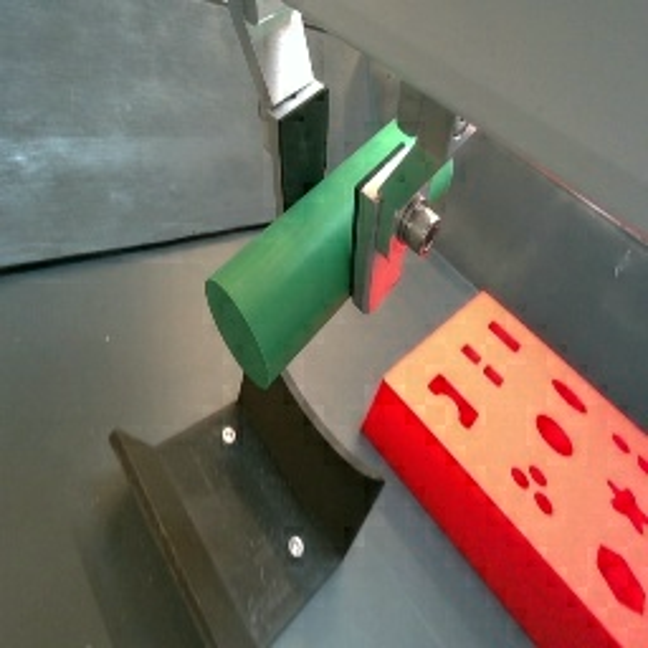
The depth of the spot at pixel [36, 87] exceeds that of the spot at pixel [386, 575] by 62 millimetres.
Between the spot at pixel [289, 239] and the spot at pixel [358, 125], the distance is 562 millimetres.
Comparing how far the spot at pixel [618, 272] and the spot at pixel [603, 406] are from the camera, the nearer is the spot at pixel [603, 406].
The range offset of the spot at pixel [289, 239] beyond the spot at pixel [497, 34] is 68 millimetres.
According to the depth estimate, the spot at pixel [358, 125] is 635 millimetres from the camera.
